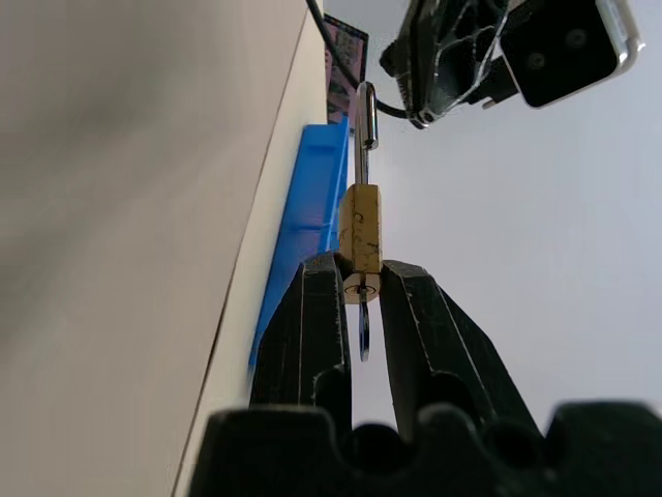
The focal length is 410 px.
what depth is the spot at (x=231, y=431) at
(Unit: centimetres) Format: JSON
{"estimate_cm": 5.6}
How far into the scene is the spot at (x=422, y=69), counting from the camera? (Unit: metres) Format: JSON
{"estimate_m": 0.115}
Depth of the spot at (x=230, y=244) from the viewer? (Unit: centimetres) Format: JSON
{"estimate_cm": 31.9}
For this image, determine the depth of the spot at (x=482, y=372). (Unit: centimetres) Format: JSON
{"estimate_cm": 6.3}
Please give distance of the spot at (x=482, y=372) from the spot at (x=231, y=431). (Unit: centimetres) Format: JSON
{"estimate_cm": 3.8}
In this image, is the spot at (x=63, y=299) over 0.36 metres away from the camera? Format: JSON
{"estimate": false}
